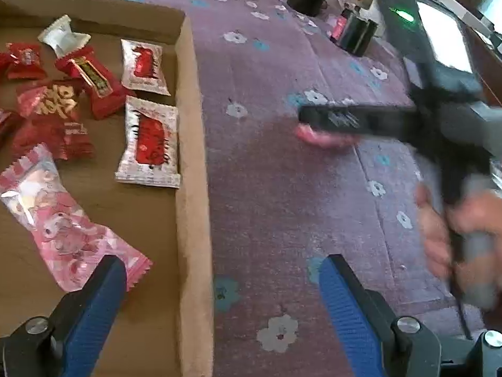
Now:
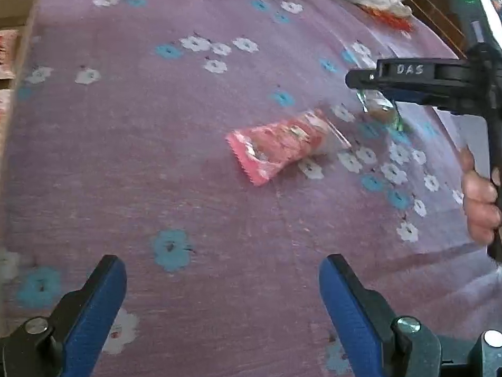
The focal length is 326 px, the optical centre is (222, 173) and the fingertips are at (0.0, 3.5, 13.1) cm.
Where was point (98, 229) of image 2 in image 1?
[266, 249]
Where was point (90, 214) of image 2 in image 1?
[258, 235]
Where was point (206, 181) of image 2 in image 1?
[341, 219]
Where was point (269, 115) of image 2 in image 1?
[376, 171]
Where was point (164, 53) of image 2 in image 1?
[293, 101]
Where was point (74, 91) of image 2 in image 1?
[226, 122]
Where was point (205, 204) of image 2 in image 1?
[341, 238]
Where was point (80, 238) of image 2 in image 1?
[252, 255]
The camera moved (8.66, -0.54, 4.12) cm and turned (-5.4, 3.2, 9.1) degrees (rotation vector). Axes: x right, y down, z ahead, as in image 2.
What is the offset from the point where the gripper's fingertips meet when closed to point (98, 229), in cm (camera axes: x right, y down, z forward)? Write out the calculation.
Same point in image 1: (266, 249)
Lens distortion: small
Without the rotation = (266, 249) rotated by (5.4, -3.2, -9.1) degrees = (256, 211)
Parallax in x = 256 − 98 = 158 px
Pixels from centre = 256 − 222 = 34 px
Depth = (focal length × move right − pixels from centre × move ahead) ÷ parallax = (326 × 8.66 − 34 × 4.12) ÷ 158 = (2823.16 − 140.08) ÷ 158 = 2683.08 ÷ 158 = 17.0 cm
Right of the camera ≈ -6.9 cm
Down from the camera ≈ 3.1 cm
From the fingertips = (right, down, depth) − fingertips = (-6.9, 3.1, 17.0) − (0.0, 3.5, 13.1) = (-6.9, -0.4, 3.9) cm
Would the fingertips close on that exact spot? no
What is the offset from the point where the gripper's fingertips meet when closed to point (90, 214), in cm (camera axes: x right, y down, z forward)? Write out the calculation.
Same point in image 1: (258, 235)
Lens distortion: small
Without the rotation = (258, 235) rotated by (5.4, -3.2, -9.1) degrees = (246, 199)
Parallax in x = 246 − 90 = 156 px
Pixels from centre = 246 − 222 = 24 px
Depth = (focal length × move right − pixels from centre × move ahead) ÷ parallax = (326 × 8.66 − 24 × 4.12) ÷ 156 = (2823.16 − 98.88) ÷ 156 = 2724.28 ÷ 156 = 17.5 cm
Right of the camera ≈ -7.5 cm
Down from the camera ≈ 2.3 cm
From the fingertips = (right, down, depth) − fingertips = (-7.5, 2.3, 17.5) − (0.0, 3.5, 13.1) = (-7.5, -1.2, 4.4) cm
Would the fingertips close on that exact spot? no
